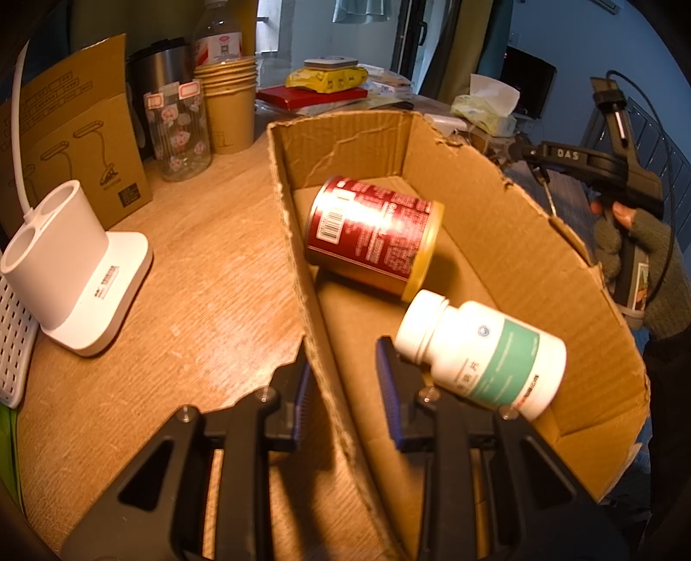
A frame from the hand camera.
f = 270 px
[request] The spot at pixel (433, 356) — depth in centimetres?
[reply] It's 10.1 centimetres away.
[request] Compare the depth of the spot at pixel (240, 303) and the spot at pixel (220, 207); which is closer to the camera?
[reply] The spot at pixel (240, 303) is nearer the lens.
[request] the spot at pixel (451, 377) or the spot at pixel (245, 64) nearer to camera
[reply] The closer one is the spot at pixel (451, 377).
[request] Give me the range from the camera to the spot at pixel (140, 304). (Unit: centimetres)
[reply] Somewhere near 13.4 centimetres.
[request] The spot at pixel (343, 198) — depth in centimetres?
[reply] Estimated at 12.3 centimetres.
